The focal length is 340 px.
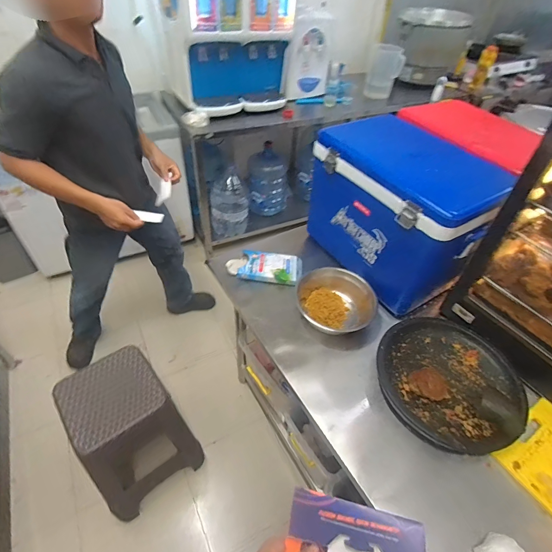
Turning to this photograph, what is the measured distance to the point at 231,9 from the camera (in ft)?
4.882

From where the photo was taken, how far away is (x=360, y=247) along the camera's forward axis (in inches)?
39.78

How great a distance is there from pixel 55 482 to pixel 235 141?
1.971 metres

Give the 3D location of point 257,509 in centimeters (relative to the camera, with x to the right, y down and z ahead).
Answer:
(-7.3, 91.3, 131.7)

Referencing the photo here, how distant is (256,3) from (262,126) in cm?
59.2

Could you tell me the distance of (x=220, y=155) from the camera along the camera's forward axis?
218.8 cm

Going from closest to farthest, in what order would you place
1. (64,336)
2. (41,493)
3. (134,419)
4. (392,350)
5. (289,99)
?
1. (392,350)
2. (134,419)
3. (41,493)
4. (64,336)
5. (289,99)

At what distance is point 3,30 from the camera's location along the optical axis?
1604mm

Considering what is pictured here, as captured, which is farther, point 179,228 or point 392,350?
point 179,228

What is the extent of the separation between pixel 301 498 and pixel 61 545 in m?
1.290

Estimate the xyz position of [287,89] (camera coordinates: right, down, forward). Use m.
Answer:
(0.070, -1.107, 2.007)

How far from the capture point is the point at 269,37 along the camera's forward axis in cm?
164.7

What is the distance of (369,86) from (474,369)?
2036 millimetres

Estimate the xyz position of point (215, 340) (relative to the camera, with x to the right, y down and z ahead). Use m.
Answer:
(-0.338, 0.358, 1.880)

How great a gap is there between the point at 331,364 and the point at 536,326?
515mm

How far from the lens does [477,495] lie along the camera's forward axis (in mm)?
691

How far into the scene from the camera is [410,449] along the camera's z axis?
758 millimetres

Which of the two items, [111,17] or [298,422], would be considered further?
[111,17]

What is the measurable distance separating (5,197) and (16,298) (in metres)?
0.598

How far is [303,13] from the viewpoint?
1.741 m

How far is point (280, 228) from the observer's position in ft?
8.426

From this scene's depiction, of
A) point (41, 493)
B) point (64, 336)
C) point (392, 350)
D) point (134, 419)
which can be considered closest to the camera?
point (392, 350)
